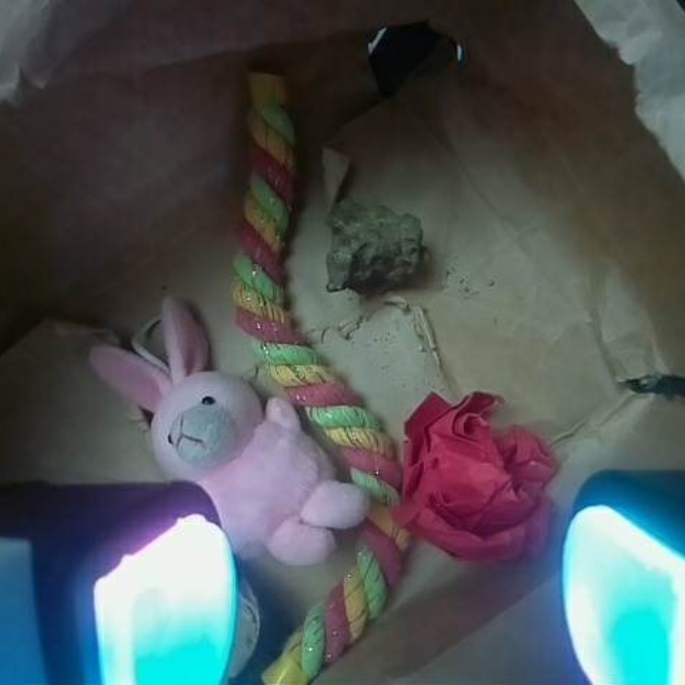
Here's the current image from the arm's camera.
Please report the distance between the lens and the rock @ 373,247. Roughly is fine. Close to 0.16 metres.
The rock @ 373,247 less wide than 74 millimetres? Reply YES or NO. YES.
